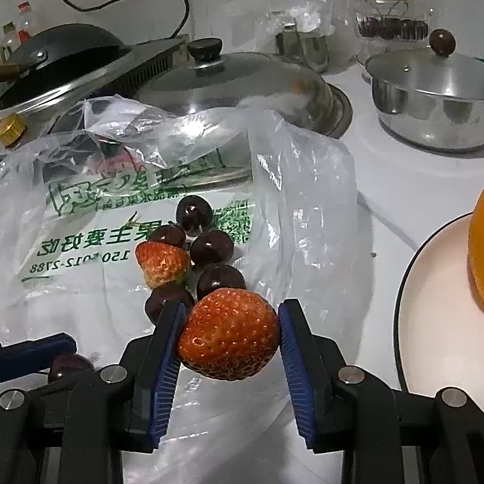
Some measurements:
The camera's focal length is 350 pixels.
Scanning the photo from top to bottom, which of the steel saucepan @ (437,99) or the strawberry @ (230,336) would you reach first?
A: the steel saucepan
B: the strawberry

A

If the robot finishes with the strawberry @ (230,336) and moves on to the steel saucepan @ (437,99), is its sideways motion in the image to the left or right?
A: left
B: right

B

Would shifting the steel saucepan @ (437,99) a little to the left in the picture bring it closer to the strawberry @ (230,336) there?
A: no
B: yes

B

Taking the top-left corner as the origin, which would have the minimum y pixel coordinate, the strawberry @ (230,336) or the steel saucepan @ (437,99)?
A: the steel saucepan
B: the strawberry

A

